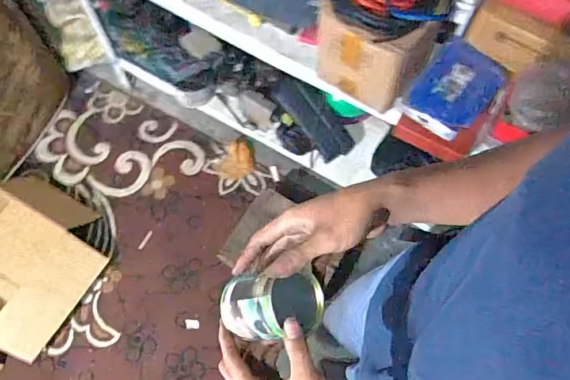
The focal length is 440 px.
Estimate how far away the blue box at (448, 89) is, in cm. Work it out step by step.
Edges: (481, 52), (423, 127)
Physical size ≈ 21.5 cm
Size in the image = sqrt((481 - 423)^2 + (127 - 52)^2) = 95 px
Depth = focal length * physical size / size in the image = 440 * 21.5 / 95 = 99.6 cm
